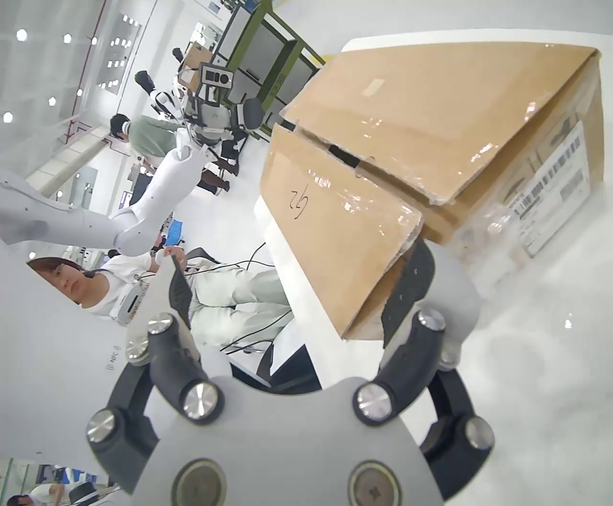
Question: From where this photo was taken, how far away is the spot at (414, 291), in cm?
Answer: 8.4 cm

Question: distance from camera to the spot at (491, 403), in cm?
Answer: 21.0 cm

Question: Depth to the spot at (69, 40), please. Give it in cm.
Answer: 400.3 cm

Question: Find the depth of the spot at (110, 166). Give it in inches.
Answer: 196.6 in

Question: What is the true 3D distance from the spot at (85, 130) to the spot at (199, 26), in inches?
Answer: 143.0 in

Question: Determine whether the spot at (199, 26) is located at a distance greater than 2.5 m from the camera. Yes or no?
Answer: Yes

